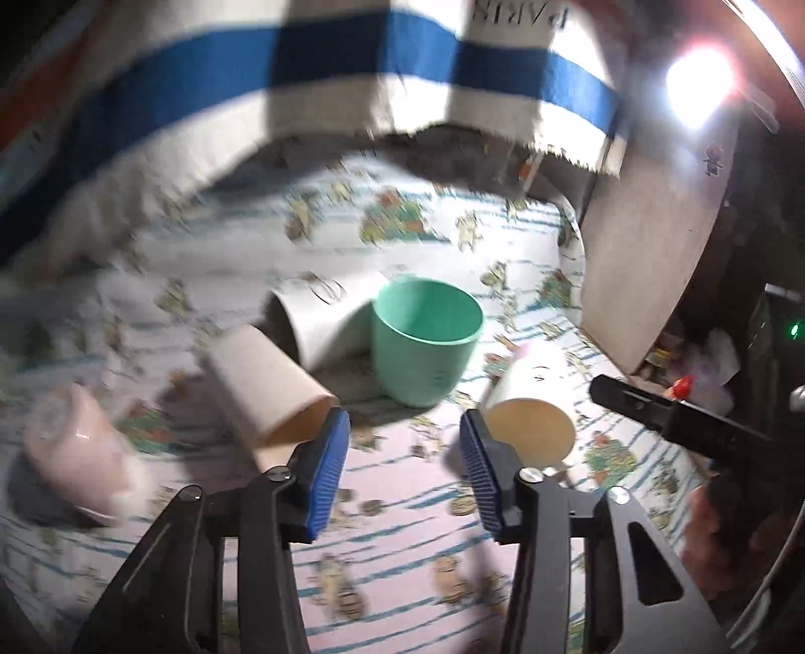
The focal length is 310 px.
Ignore everything else; how wide is the green cup @ (x=426, y=323) in cm? A rough figure will do. Don't use digits. Answer: eight centimetres
Next: overall length of the green cup @ (x=426, y=323). (Unit: cm) A rough figure will do. Don't use digits. Answer: eleven centimetres
Tell me how far it is between the white cup @ (x=320, y=321) and the green cup @ (x=426, y=323). (Unit: cm) A rough figure will do. Don't use digits. Answer: ten centimetres
